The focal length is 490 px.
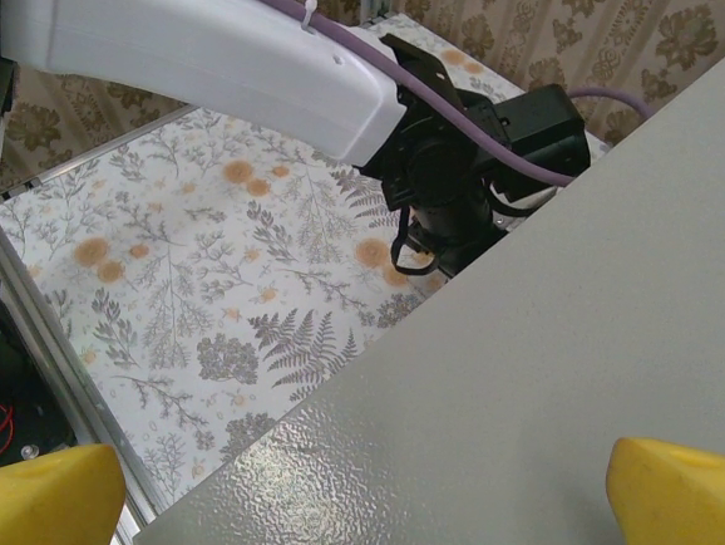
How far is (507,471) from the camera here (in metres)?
0.119

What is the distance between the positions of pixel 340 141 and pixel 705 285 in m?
0.184

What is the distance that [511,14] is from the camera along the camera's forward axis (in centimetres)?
72.3

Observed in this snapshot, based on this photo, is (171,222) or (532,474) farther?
(171,222)

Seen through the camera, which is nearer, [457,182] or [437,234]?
[457,182]

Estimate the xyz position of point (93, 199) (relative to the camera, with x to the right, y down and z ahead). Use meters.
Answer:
(-0.340, -0.093, 0.614)

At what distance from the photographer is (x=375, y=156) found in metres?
0.282

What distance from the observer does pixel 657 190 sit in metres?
0.172

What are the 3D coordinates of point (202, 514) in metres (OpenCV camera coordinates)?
(-0.037, 0.056, 0.112)

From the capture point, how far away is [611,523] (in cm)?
11.3

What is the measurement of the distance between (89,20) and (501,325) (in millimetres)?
195

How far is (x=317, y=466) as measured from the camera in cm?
11.8

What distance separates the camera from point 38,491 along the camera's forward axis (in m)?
0.071

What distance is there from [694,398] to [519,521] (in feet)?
0.198

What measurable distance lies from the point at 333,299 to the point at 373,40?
313mm

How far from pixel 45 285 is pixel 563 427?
0.585 m

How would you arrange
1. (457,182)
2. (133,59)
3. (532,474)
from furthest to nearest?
(457,182), (133,59), (532,474)

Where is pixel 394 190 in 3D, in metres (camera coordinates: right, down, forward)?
(0.020, -0.051, 0.307)

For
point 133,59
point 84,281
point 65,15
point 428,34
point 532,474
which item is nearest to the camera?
point 532,474

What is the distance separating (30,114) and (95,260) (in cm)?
24.8

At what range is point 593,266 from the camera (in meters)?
0.153

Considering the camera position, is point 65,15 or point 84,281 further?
point 84,281

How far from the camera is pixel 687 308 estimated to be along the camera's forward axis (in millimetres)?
146
